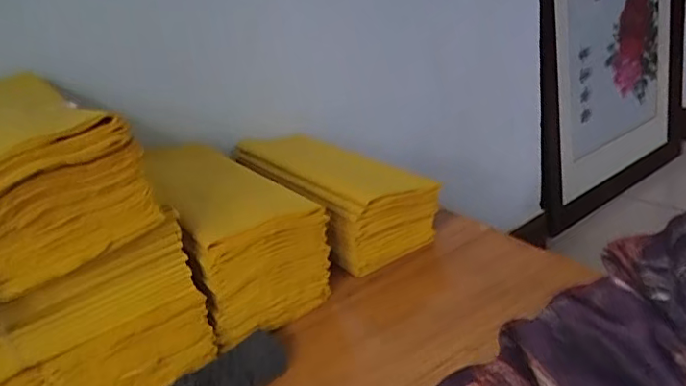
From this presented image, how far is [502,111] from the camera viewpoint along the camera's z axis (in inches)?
49.23

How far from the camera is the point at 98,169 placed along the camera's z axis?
1.359ft

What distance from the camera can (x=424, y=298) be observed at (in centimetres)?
60.6

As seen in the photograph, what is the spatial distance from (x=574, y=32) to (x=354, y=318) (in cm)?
115.1

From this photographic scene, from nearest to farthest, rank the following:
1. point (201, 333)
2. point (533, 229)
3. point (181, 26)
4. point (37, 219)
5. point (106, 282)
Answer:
point (181, 26)
point (37, 219)
point (106, 282)
point (201, 333)
point (533, 229)

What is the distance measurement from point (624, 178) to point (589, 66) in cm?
40.9

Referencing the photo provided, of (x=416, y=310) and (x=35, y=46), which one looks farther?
(x=416, y=310)

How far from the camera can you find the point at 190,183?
604 mm

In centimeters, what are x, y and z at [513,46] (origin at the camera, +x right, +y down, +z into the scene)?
(36.4, -31.3, 118.9)

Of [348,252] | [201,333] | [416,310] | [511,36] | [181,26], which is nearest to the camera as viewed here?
[181,26]

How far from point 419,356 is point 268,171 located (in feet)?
1.101

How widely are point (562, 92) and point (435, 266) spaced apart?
970 mm

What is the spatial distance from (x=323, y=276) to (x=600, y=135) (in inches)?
50.95

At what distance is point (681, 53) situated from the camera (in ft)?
5.800

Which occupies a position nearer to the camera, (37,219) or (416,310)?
(37,219)

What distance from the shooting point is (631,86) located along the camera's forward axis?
166.6cm

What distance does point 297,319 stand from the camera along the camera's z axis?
0.595 meters

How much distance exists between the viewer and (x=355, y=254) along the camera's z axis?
0.640 m

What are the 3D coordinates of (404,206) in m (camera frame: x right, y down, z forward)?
(0.073, 0.016, 0.656)

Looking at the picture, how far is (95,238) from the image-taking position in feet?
1.425

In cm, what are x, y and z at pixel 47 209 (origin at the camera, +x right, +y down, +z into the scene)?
(-21.4, 1.2, 40.2)

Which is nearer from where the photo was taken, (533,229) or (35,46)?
(35,46)

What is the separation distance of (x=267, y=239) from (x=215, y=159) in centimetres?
19.5
